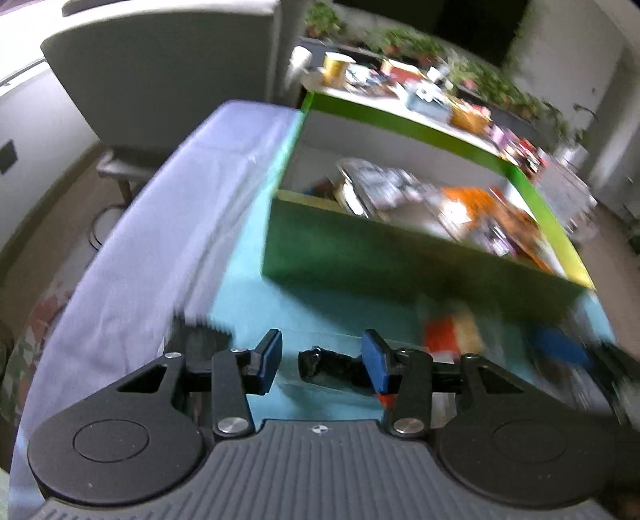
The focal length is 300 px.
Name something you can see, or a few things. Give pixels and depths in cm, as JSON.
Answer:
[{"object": "lilac cloth", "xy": [160, 208], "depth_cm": 21.7}, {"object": "small black packet", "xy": [328, 366], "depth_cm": 13.9}, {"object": "blurred orange-and-yellow snack", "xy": [452, 332], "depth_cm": 17.3}]

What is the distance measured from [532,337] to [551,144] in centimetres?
336.9

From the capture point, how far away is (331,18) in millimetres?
1652

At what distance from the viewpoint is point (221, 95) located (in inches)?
20.92

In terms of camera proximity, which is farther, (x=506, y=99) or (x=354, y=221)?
(x=506, y=99)

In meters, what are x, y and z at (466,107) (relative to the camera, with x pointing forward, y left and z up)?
(0.914, -0.551, 0.609)

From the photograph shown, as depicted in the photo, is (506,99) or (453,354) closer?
(453,354)

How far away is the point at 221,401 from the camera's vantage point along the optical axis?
6.9 centimetres

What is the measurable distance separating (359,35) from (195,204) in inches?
99.19

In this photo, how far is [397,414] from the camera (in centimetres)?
6.4

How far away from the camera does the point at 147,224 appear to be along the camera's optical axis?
203 millimetres

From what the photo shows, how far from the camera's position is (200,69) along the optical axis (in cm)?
45.5

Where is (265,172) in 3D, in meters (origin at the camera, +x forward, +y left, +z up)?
(0.278, 0.052, 0.094)

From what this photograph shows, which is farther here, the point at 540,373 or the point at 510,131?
the point at 510,131

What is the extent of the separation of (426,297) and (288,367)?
0.105 m

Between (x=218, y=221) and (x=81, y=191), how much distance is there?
44.18 inches

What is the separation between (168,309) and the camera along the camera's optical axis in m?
0.166

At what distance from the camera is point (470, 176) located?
1.099 feet
